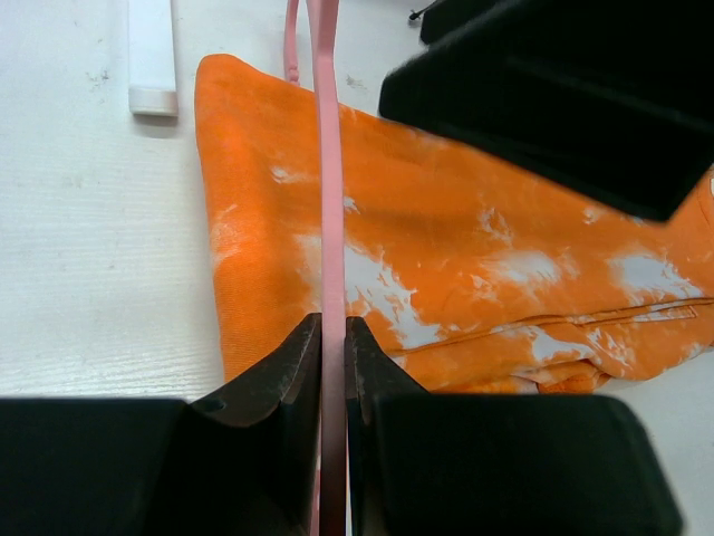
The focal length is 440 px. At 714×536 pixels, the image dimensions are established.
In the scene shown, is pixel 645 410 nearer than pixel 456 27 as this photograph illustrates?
No

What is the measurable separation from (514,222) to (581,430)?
33.2cm

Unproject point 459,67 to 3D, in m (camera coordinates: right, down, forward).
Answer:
(0.028, -0.054, 0.113)

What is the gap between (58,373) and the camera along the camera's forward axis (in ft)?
0.718

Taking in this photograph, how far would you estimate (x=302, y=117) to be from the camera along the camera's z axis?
273 mm

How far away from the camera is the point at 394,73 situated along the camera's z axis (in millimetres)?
120

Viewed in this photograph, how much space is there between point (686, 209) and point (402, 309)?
360 millimetres

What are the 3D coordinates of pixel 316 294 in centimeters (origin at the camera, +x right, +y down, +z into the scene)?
(-1.7, 0.9, 20.3)

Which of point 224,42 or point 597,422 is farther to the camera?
point 224,42

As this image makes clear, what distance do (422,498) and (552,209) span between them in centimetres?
37.5

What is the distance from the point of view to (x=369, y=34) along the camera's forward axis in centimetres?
41.9

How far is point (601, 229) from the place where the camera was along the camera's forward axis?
0.374 meters

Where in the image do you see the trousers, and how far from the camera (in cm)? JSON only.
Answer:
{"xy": [469, 257], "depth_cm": 30.7}

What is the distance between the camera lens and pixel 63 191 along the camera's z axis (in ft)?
0.848

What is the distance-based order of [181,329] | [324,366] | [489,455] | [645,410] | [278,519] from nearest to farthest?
[489,455], [278,519], [324,366], [181,329], [645,410]

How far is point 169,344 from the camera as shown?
242 mm

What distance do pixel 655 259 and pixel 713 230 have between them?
0.362 feet

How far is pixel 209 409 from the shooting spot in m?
0.071
